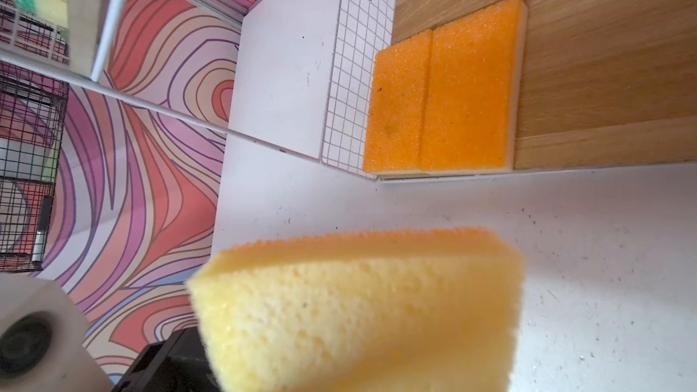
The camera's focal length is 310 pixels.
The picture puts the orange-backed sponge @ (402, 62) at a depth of 11.4 in.
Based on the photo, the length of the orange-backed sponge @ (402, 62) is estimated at 4.6 in.
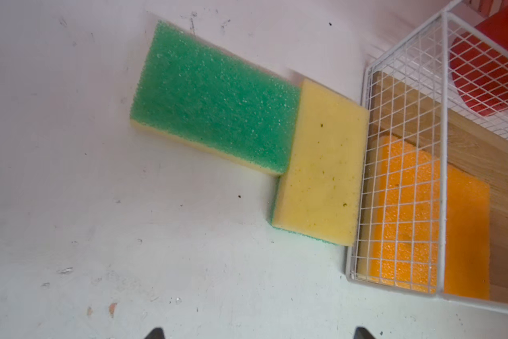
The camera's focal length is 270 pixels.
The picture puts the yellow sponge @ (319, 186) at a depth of 8.4 in.
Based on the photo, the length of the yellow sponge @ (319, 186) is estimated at 4.6 in.
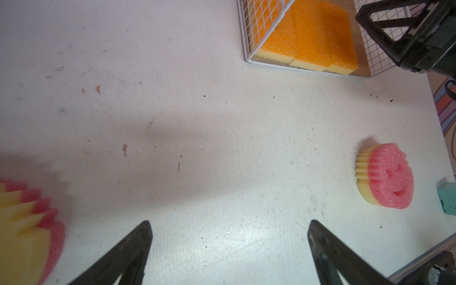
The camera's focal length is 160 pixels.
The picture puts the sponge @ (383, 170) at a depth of 10.3 in.
